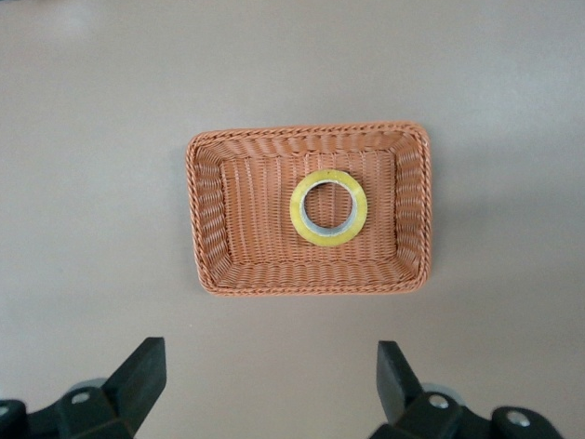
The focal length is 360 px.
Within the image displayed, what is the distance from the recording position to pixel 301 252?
1.939 feet

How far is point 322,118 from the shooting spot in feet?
1.835

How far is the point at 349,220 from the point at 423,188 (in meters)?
0.116

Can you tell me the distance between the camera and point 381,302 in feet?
1.955

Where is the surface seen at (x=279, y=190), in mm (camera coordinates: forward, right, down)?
(577, -21, -47)

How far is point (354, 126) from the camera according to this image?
0.500 meters

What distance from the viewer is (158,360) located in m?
0.143

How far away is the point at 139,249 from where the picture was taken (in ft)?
2.007

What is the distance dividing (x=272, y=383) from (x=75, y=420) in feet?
1.935

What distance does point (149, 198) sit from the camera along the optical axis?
1.960ft

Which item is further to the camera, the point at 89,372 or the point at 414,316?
the point at 89,372

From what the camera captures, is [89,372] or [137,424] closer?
[137,424]

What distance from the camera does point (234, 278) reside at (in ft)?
1.870

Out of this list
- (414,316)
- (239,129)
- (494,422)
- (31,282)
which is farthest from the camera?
(31,282)

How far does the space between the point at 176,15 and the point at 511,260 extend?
0.650m

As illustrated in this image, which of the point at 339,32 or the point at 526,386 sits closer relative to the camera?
the point at 339,32

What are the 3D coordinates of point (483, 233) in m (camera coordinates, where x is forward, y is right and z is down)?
(0.567, 0.303, 0.023)

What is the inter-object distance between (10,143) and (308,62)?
50.8 cm

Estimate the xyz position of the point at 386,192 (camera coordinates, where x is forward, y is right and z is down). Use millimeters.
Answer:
(564, 147, -41)

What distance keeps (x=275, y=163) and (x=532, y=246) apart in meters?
0.428

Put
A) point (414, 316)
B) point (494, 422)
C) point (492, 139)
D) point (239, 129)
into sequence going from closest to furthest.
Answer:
point (494, 422)
point (239, 129)
point (492, 139)
point (414, 316)

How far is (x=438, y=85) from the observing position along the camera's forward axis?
539mm

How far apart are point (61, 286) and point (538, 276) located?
80.6 centimetres
